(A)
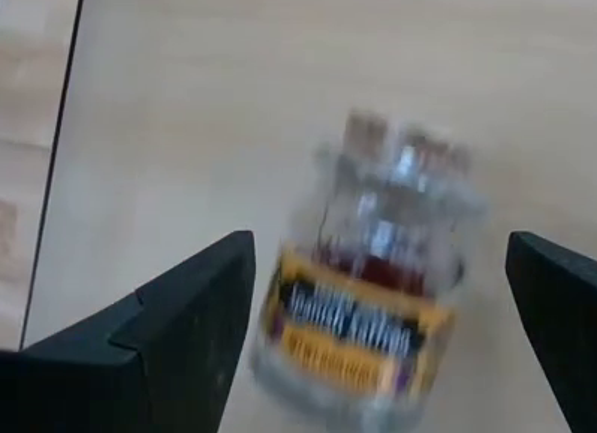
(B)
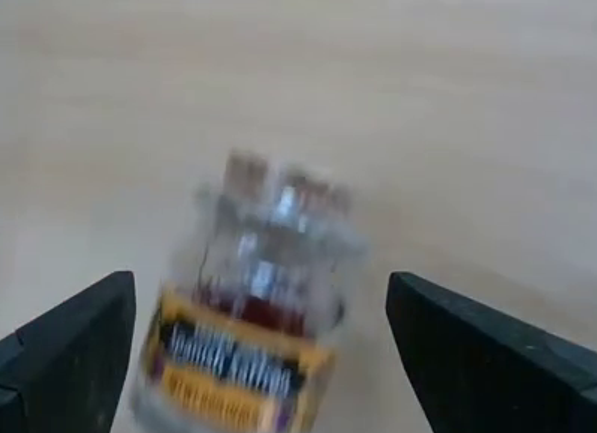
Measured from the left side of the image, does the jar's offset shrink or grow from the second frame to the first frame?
Grow

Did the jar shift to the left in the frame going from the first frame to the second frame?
Yes

